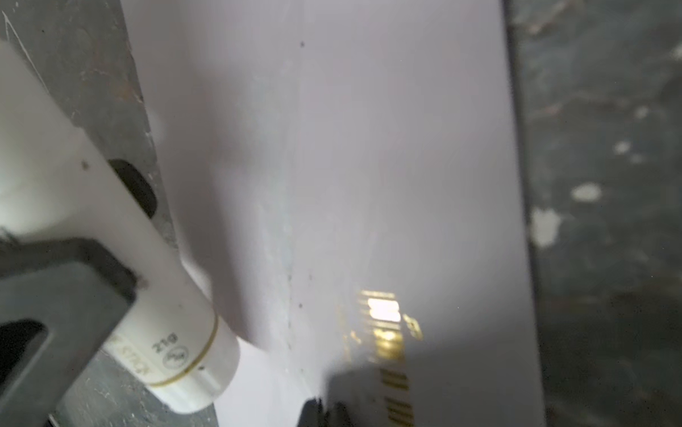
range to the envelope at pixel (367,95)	0.071 m
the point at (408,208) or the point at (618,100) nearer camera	the point at (618,100)
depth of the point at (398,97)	0.067 m
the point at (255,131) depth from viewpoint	0.093 m
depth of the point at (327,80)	0.076 m
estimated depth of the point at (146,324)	0.085 m
